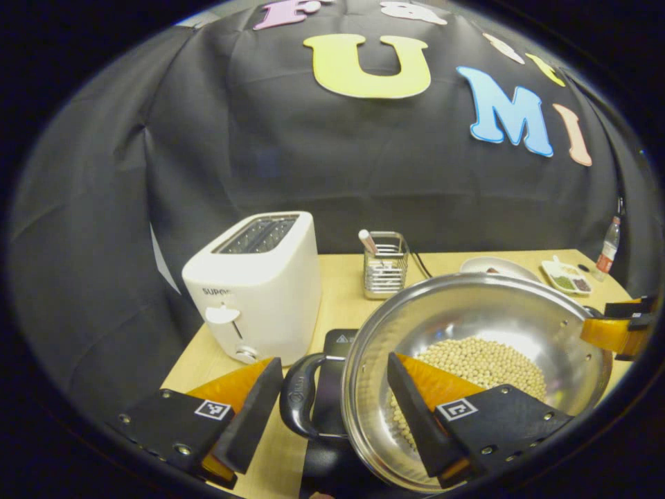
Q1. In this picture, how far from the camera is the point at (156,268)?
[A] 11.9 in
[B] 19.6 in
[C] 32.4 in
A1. B

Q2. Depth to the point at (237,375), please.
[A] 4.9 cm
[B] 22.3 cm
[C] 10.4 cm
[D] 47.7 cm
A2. C

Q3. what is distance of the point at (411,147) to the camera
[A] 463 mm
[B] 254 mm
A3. A

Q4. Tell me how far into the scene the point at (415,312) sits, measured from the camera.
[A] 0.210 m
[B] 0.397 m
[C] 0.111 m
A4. A

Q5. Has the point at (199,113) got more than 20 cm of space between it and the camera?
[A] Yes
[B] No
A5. A

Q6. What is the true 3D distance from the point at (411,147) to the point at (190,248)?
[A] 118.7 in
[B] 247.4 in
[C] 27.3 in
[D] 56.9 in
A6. C

